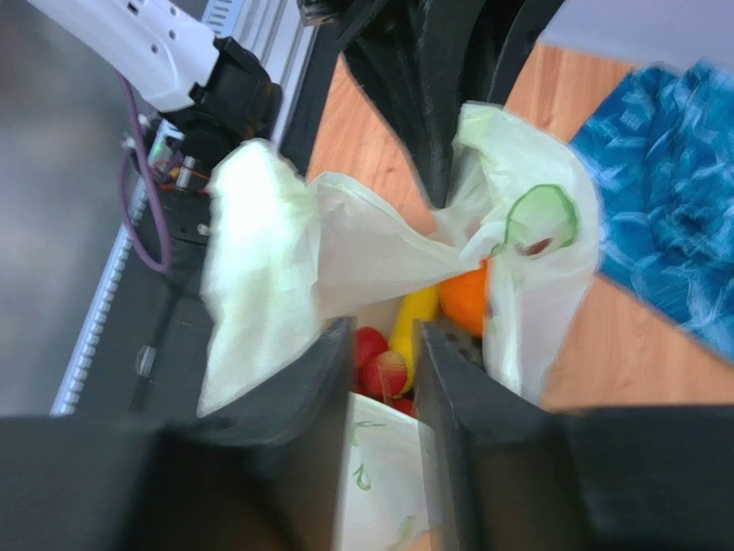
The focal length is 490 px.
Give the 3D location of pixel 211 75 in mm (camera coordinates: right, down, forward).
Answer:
(-124, -160, 397)

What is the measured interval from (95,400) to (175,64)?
0.307m

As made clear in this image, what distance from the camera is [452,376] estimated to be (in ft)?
0.314

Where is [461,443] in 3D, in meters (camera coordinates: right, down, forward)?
(0.013, 0.023, 0.066)

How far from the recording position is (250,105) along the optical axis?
42.5 cm

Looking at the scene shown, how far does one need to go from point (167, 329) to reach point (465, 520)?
0.469 meters

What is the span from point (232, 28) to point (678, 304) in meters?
0.592

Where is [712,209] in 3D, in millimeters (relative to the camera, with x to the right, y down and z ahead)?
(377, -72, 515)

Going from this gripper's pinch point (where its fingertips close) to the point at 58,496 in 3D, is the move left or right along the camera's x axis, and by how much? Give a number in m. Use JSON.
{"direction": "left", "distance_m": 0.026}

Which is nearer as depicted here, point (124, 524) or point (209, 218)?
point (124, 524)

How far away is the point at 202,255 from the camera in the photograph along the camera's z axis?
506mm

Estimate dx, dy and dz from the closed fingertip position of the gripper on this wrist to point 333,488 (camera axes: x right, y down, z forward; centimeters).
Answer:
(-1.3, 2.8, -4.6)

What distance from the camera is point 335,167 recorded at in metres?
0.544

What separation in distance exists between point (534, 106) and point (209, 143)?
37.8 centimetres

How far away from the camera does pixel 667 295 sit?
50.6 centimetres

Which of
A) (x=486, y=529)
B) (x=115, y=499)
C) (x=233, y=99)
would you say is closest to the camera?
(x=115, y=499)

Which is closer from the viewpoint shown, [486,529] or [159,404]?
[486,529]

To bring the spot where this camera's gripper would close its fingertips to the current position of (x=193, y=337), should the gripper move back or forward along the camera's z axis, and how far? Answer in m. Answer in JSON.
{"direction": "forward", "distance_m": 0.336}

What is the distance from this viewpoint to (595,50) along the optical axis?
62.6cm

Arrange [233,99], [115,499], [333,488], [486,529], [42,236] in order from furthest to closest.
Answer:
[42,236] → [233,99] → [333,488] → [486,529] → [115,499]

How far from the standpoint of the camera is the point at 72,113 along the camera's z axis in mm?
545

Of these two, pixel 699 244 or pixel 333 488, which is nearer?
pixel 333 488

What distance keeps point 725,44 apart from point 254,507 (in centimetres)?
78.9

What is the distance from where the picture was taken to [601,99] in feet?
1.922

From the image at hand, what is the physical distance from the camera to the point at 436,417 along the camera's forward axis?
3.89 inches

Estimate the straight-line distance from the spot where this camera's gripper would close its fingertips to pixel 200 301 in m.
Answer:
0.385

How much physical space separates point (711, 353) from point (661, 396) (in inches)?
3.06
